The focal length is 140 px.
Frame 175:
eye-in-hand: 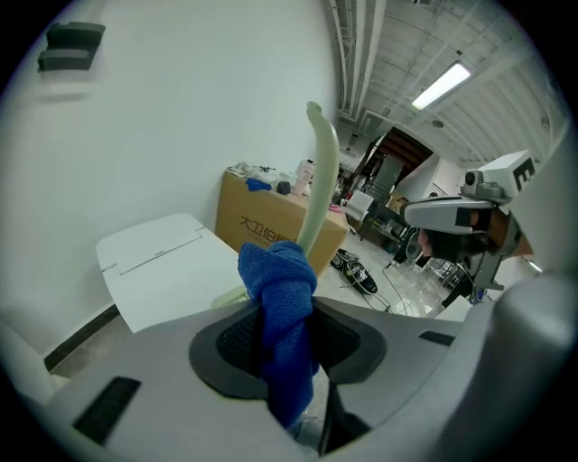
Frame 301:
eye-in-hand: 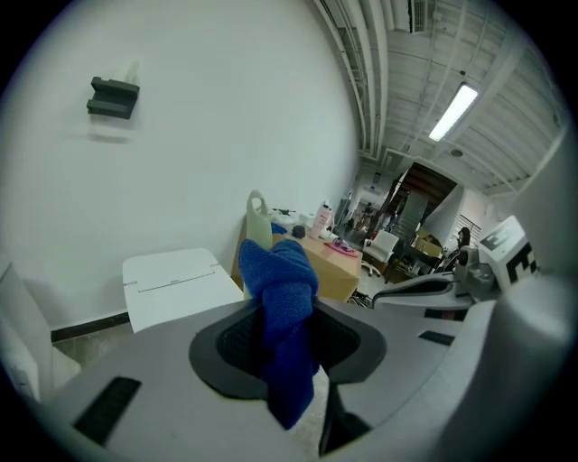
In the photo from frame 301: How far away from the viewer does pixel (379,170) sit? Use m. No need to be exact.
Looks like 3.4 meters.
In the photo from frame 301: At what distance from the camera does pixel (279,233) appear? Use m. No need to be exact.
It's about 0.8 meters away.
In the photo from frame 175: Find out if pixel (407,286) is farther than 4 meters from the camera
no
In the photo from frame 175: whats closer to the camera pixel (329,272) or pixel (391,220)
The nearer one is pixel (329,272).
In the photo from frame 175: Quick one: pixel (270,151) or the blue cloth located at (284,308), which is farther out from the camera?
My answer is pixel (270,151).
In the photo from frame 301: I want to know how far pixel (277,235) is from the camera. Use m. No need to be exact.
0.8 meters, roughly.
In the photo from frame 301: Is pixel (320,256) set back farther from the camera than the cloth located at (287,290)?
yes
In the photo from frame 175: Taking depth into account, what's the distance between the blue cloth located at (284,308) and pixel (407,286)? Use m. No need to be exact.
I'd say 2.7 meters.
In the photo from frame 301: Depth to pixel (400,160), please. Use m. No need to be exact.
Around 2.4 meters.
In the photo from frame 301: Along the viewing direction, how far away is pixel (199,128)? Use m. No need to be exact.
It's 0.4 meters away.
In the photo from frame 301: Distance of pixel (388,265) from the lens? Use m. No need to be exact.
Depth: 2.4 meters.
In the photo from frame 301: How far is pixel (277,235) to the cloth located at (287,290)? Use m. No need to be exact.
It comes to 0.7 meters.
